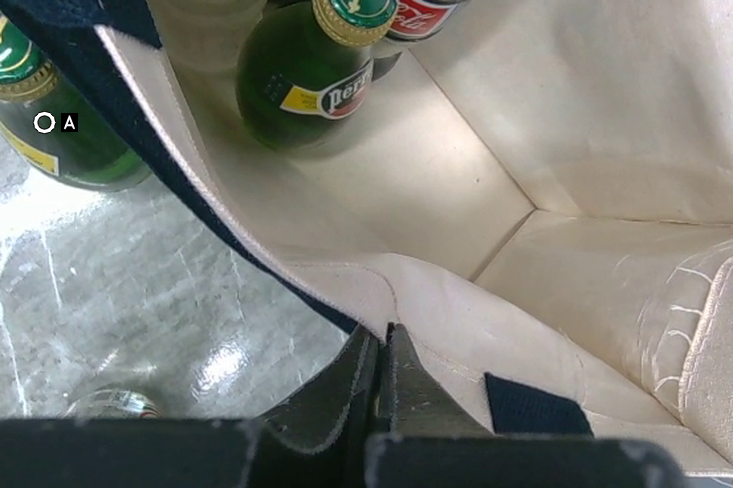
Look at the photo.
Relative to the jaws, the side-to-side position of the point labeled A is 11.9 cm to the left.
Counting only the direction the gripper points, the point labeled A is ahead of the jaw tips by 6.8 cm.
